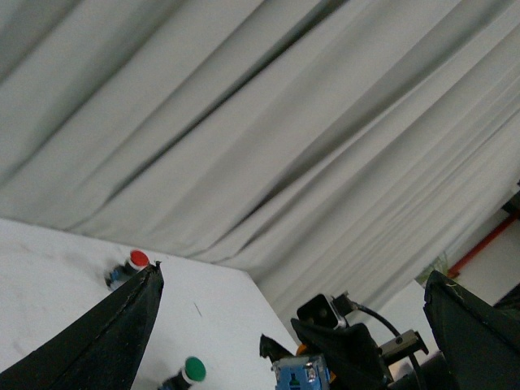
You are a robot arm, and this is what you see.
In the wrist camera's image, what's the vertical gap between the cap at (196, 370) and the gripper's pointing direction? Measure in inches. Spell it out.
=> Down fifteen inches.
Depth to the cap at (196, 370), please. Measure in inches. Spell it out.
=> Eighteen inches.
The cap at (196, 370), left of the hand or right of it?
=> Left.
